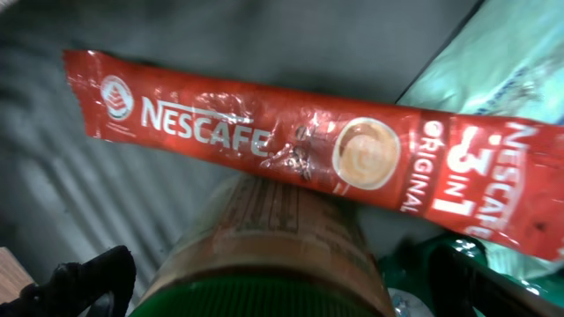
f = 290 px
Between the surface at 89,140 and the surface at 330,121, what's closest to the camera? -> Out of the surface at 89,140 and the surface at 330,121, closest to the camera is the surface at 330,121.
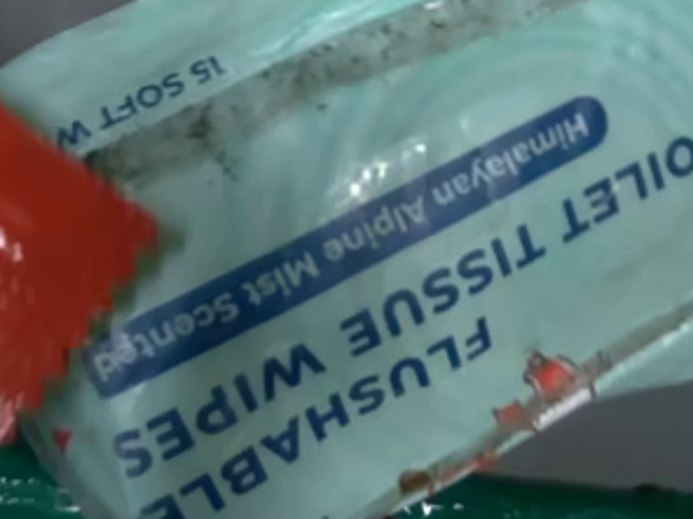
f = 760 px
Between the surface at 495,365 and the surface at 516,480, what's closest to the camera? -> Out of the surface at 495,365 and the surface at 516,480, closest to the camera is the surface at 495,365.
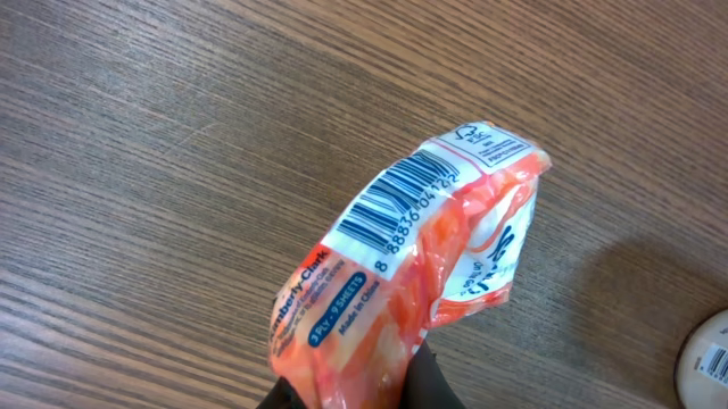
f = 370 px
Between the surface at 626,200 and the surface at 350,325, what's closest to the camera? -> Out of the surface at 626,200 and the surface at 350,325, closest to the camera is the surface at 350,325.
